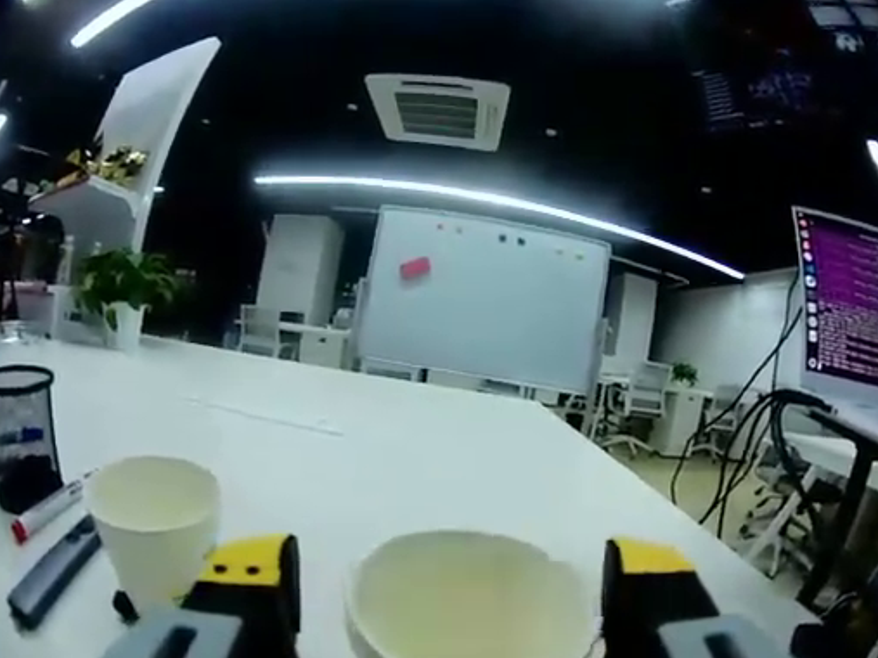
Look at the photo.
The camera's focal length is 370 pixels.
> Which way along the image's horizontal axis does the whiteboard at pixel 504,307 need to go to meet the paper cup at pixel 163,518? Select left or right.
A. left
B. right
A. left
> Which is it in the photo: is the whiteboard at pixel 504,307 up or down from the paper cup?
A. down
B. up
B. up
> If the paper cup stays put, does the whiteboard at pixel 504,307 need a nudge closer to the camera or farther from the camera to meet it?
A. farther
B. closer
B. closer
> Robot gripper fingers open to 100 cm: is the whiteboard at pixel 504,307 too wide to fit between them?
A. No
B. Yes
A. No
